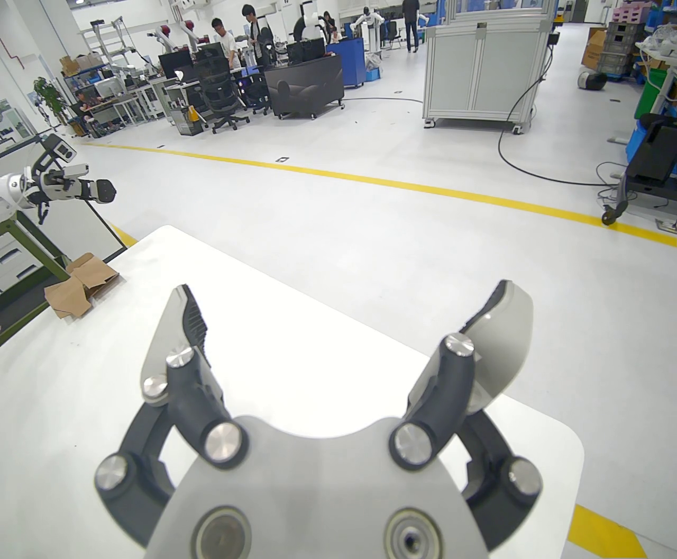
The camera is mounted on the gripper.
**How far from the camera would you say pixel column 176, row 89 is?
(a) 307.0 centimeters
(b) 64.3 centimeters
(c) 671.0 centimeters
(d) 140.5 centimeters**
a

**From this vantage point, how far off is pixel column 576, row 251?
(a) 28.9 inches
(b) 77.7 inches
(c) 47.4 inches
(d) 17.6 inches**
c

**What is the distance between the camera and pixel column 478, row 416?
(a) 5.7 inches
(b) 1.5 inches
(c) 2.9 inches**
c

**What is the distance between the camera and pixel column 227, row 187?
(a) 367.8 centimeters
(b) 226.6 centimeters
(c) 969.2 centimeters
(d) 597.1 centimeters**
b

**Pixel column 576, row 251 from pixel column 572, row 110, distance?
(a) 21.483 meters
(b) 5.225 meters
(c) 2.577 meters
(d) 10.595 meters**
c

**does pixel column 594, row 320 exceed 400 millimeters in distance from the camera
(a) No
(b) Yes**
b

